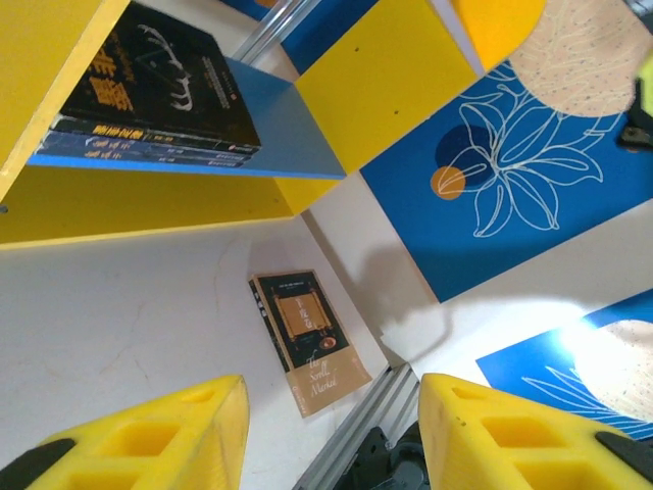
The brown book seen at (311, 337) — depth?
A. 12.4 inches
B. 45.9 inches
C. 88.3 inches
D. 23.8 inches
D

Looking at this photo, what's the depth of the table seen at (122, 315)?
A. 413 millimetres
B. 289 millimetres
A

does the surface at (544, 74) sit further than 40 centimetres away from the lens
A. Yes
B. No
A

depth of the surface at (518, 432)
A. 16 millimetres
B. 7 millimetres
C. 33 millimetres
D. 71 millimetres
D

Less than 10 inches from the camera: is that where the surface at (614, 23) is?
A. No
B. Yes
A

